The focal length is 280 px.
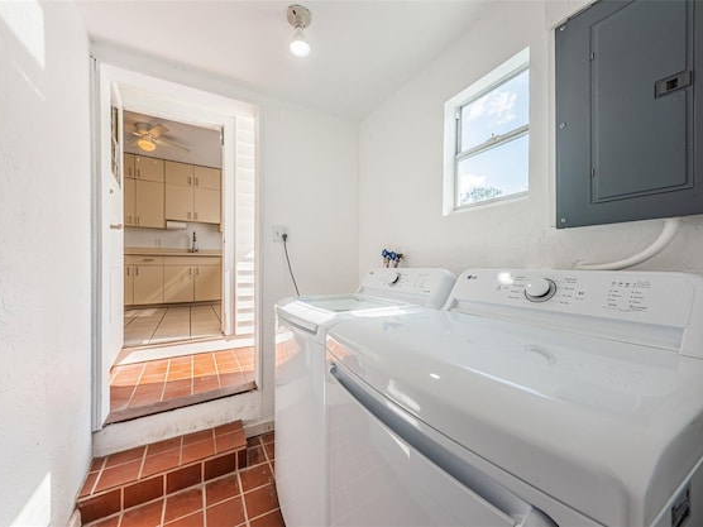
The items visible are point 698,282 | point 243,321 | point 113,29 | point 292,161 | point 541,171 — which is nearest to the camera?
point 698,282

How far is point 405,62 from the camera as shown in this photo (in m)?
1.56

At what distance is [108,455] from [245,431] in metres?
0.67

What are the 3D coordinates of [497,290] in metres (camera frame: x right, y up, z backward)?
(0.48, -0.09, -0.93)

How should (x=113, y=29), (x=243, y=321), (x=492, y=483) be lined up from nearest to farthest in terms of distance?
(x=492, y=483) < (x=113, y=29) < (x=243, y=321)

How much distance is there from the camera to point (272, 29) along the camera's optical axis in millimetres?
1341

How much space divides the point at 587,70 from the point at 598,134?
0.73 feet

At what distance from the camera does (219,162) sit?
4771 millimetres

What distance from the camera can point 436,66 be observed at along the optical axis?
152cm

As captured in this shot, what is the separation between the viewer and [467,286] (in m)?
1.03

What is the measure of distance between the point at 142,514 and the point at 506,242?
78.7 inches

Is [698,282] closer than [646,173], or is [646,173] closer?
[698,282]

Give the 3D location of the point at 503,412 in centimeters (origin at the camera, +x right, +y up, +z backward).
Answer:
(19, -19, -36)

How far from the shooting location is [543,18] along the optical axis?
106 cm

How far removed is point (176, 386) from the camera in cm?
182

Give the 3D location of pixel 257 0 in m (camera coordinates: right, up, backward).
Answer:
(-0.40, 1.12, -1.19)

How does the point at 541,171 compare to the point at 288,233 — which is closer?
the point at 541,171

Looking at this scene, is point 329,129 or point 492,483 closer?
point 492,483

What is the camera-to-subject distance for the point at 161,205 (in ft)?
14.8

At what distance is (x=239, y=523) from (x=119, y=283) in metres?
2.10

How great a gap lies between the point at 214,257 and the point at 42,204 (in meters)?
4.22

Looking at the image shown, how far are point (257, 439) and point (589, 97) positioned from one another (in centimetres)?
228

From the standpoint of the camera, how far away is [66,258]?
3.61ft
